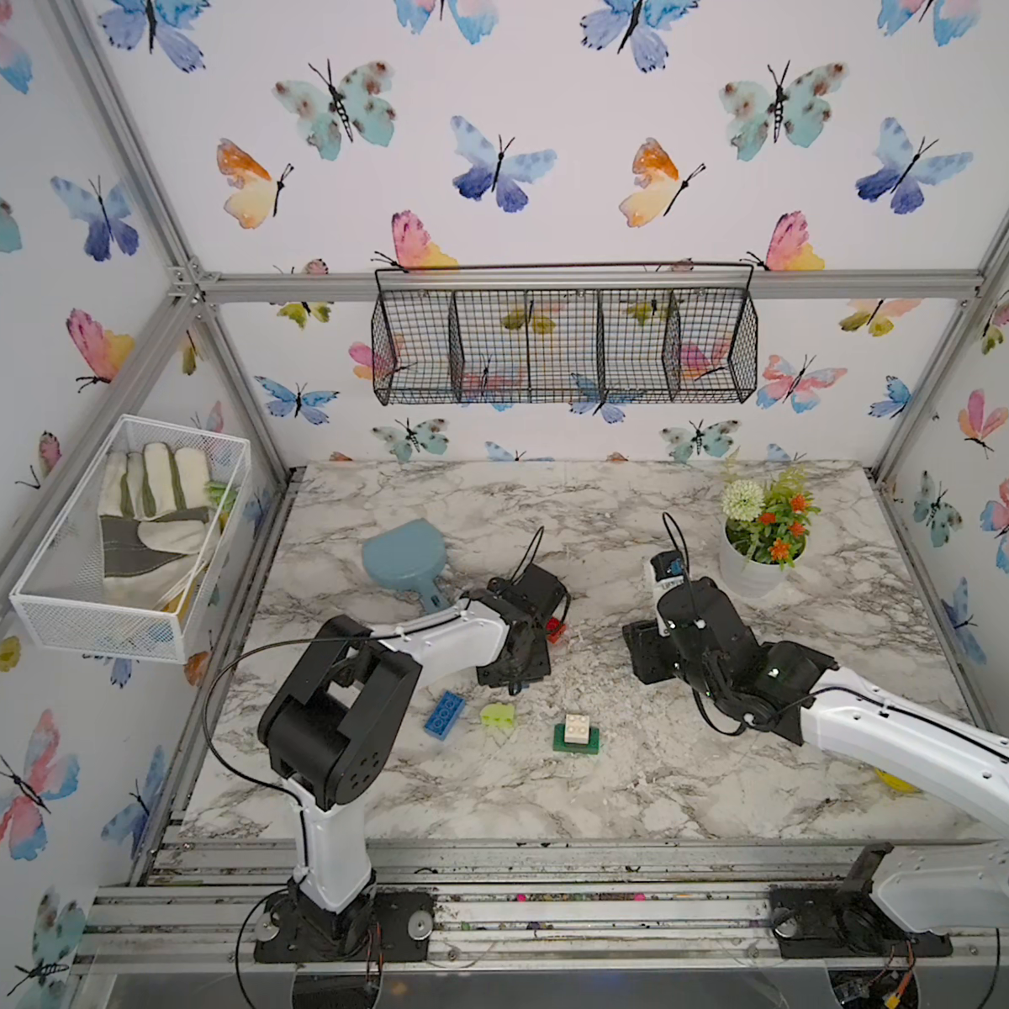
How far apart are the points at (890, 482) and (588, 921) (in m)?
0.975
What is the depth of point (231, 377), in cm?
106.2
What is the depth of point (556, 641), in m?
0.996
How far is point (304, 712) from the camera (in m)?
0.514
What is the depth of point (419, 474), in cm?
124.3
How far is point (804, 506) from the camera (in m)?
0.926
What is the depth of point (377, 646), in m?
0.539
